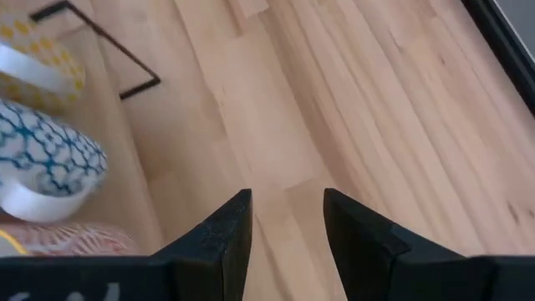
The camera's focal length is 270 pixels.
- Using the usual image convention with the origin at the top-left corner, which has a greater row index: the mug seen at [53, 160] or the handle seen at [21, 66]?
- the mug
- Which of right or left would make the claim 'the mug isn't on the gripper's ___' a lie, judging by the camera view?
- left
